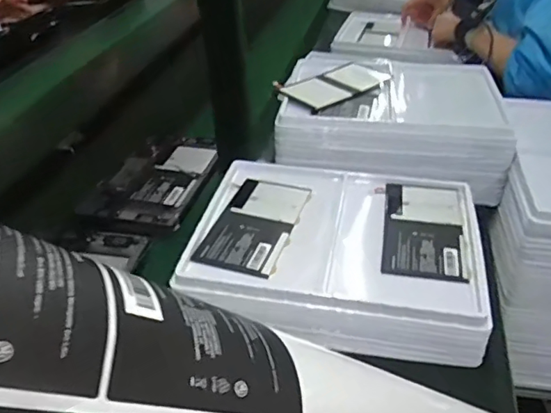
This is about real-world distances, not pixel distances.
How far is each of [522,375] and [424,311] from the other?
0.370 metres

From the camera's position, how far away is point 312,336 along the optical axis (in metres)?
0.554

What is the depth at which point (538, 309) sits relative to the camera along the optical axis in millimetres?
700

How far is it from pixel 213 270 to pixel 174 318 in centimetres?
37.2

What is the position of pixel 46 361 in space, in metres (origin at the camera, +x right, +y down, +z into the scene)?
(-0.067, 0.045, 0.152)

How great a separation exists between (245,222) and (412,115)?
50.8 cm

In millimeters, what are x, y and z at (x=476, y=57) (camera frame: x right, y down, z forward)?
(416, -309, 1079)

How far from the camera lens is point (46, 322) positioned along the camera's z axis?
6.18 inches

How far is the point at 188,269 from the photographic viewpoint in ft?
1.850

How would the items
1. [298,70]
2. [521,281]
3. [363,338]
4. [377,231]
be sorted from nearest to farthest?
[363,338], [377,231], [521,281], [298,70]

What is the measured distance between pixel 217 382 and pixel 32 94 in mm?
1184

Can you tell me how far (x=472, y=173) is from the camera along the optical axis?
0.717m

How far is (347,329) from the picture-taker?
53.8 centimetres

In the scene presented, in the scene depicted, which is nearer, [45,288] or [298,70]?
[45,288]

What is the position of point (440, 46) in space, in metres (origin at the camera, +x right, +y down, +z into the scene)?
(0.367, -0.357, 1.161)

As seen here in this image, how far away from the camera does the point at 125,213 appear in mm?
732

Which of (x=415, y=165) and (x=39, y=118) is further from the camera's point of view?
(x=39, y=118)

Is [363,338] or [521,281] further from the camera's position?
[521,281]

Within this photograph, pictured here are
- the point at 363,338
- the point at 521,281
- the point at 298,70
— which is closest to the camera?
the point at 363,338

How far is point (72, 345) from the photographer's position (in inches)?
6.26

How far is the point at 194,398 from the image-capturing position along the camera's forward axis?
0.177 m

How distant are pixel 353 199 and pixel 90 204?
372 mm

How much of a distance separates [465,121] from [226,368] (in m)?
0.707
